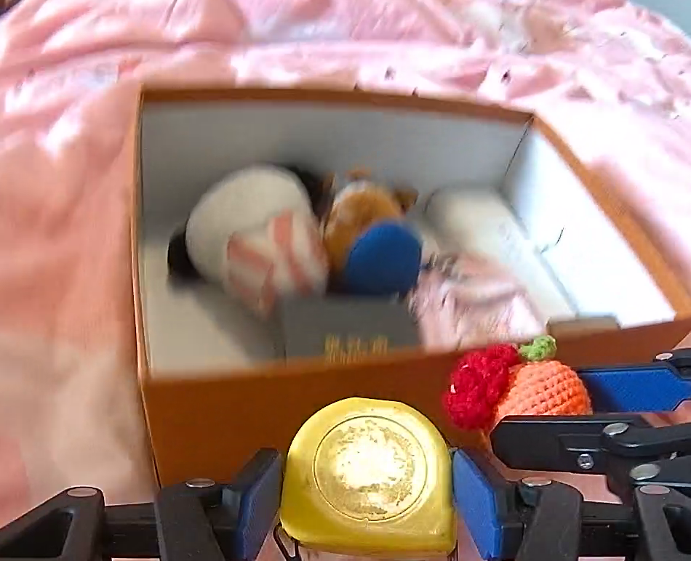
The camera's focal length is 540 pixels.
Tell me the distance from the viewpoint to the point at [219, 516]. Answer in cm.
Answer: 9.6
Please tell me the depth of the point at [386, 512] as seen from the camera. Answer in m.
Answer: 0.131
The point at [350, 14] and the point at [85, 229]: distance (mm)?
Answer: 471
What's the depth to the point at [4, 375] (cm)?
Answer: 20.9
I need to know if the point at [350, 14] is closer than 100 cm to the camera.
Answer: yes
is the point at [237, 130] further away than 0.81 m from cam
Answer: no
